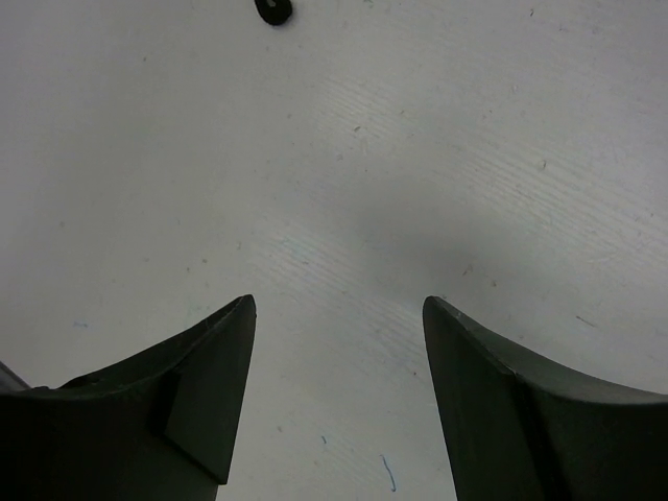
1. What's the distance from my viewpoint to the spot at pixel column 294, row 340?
approximately 26.2 centimetres
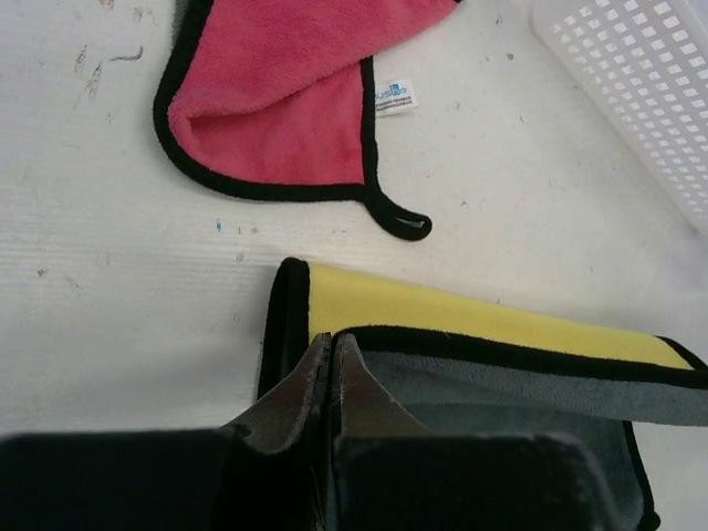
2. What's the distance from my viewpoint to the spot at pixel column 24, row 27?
approximately 18.8 centimetres
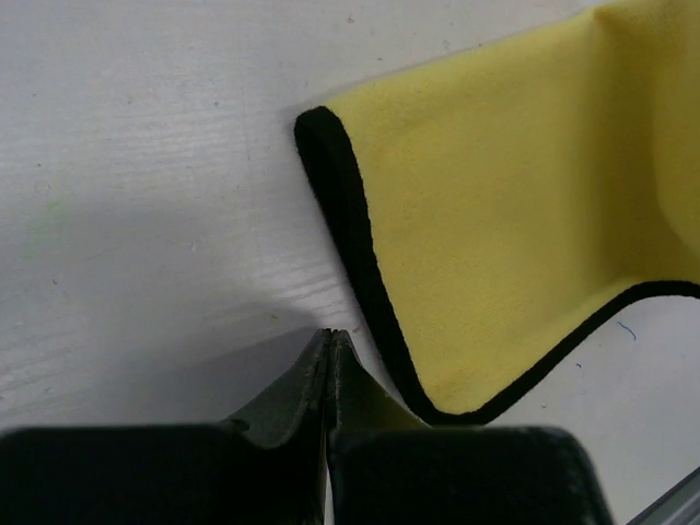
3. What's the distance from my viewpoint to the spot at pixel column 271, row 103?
approximately 13.8 centimetres
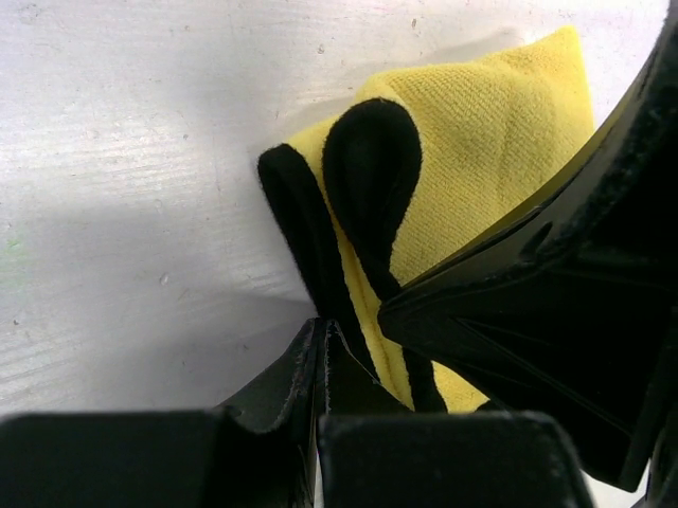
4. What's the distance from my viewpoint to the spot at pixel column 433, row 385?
approximately 15.9 centimetres
